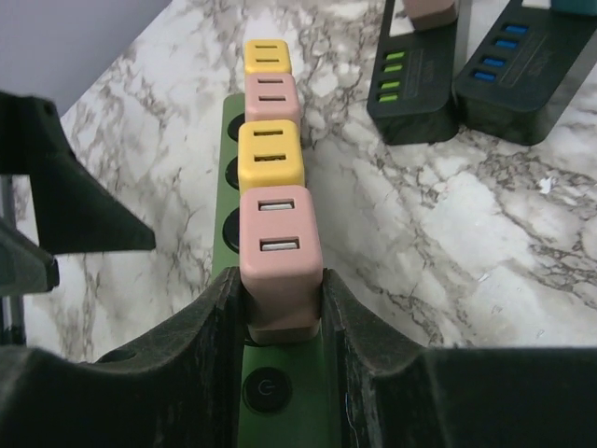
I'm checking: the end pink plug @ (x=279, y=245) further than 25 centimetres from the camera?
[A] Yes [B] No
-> B
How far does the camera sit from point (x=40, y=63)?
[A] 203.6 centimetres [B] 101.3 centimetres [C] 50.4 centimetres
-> C
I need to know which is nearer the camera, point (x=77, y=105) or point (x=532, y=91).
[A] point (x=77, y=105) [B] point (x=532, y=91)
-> B
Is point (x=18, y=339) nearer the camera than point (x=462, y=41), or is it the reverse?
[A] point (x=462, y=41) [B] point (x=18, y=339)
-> A
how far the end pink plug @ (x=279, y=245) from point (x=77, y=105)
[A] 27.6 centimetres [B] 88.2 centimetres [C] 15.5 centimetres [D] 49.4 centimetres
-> D
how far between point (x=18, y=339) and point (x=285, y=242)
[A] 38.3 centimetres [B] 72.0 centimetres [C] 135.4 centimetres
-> A
